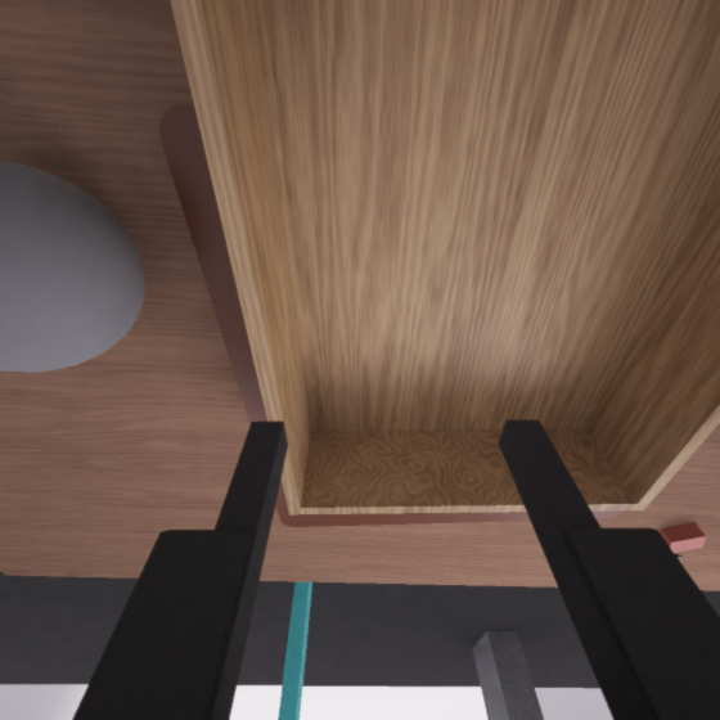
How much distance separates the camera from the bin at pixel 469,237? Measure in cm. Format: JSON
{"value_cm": 15.6}

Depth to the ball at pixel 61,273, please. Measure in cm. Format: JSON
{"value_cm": 10.9}

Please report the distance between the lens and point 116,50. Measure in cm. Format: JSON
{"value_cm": 12.2}

